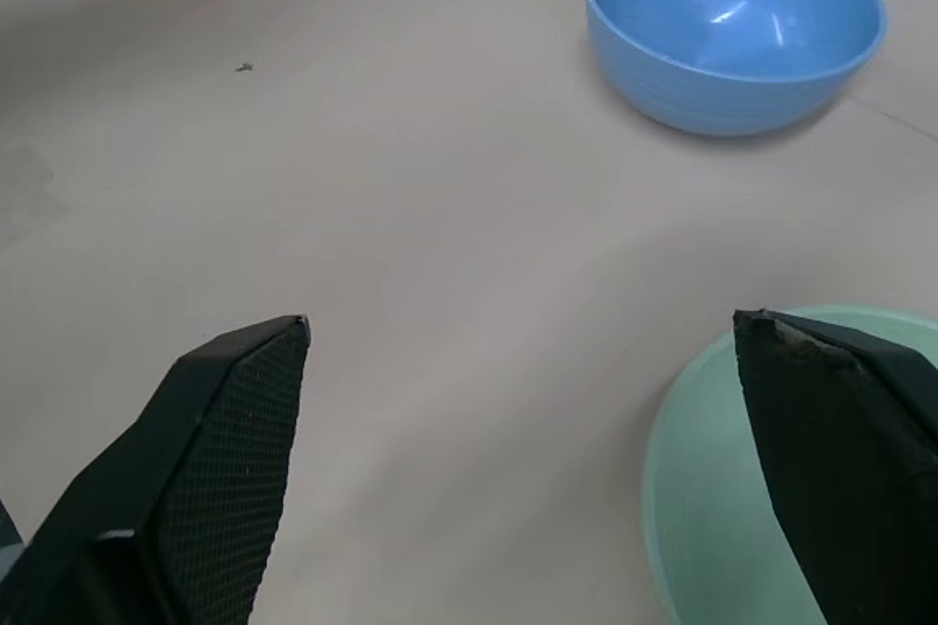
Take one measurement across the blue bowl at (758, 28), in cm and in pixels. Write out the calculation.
Physical span ≈ 11.9 cm
Edge pixels: (590, 28), (886, 28)
Span in pixels = 886 − 590 = 296 px
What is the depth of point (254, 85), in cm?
32.7
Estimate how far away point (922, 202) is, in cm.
27.0
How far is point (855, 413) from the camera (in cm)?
7.0
